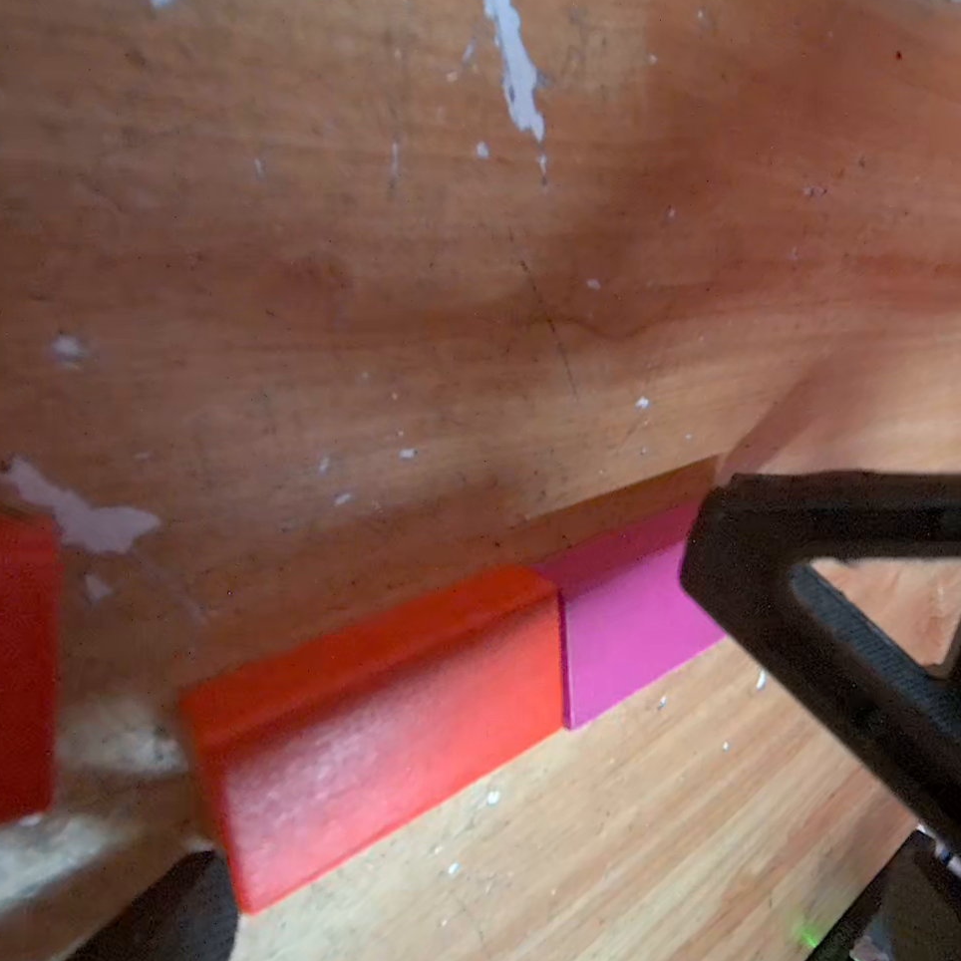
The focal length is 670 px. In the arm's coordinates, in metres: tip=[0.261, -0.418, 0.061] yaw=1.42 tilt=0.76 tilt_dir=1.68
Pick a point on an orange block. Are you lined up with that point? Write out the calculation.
Orange block: at (357, 729)
Going straight down, the gripper lands at: (460, 793)
Offset right in the image ≈ -0.017 m
Offset up in the image ≈ 0.019 m
Image right, in the arm's axes = (cos(yaw), sin(yaw)) = (cos(1.42), sin(1.42)) = (0.150, 0.989)
Image up, in the arm's axes = (-sin(yaw), cos(yaw)) = (-0.989, 0.150)
Move = offset right · image right + offset up · image up = -0.017 · (0.150, 0.989) + 0.019 · (-0.989, 0.150) = (-0.021, -0.014) m
Target = tip + move = (0.261, -0.418) + (-0.021, -0.014) = (0.240, -0.432) m
Distance to move = √((-0.021)² + (-0.014)²) = 0.025 m
Lined up (within 0.02 m)? 0.025 ≥ 0.02, so no
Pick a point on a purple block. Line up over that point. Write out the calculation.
Purple block: at (642, 629)
Going straight down, the gripper lands at: (460, 793)
Offset right in the image ≈ 0.042 m
Offset up in the image ≈ 0.015 m
Image right, in the arm's axes = (cos(yaw), sin(yaw)) = (cos(1.42), sin(1.42)) = (0.150, 0.989)
Image up, in the arm's axes = (-sin(yaw), cos(yaw)) = (-0.989, 0.150)
Move = offset right · image right + offset up · image up = 0.042 · (0.150, 0.989) + 0.015 · (-0.989, 0.150) = (-0.009, 0.044) m
Target = tip + move = (0.261, -0.418) + (-0.009, 0.044) = (0.252, -0.374) m
Distance to move = √((-0.009)² + 0.044²) = 0.045 m
Already lined up (within 0.02 m)? 0.045 ≥ 0.02, so no
